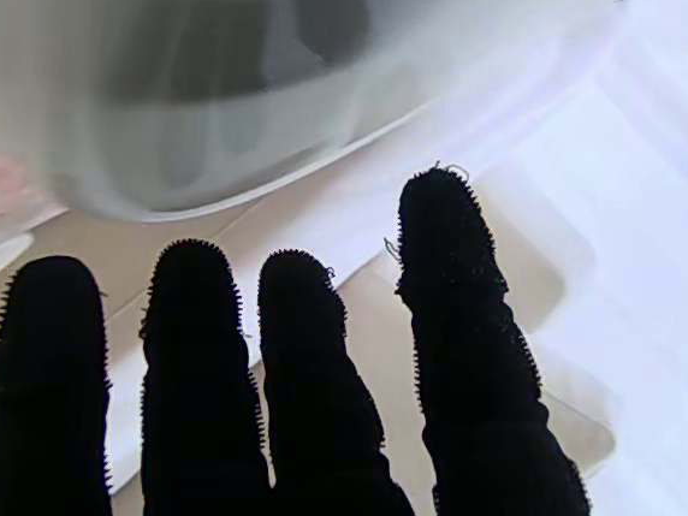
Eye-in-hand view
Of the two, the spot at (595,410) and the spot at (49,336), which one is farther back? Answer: spot at (595,410)
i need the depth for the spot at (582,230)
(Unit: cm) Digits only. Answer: 56.1
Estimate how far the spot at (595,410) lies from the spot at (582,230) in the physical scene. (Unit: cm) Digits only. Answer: 15.4
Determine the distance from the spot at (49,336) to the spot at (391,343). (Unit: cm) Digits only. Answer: 36.1
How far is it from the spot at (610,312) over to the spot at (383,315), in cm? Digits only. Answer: 20.4
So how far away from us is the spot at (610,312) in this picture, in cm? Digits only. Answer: 53.7
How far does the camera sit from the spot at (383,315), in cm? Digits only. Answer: 46.0
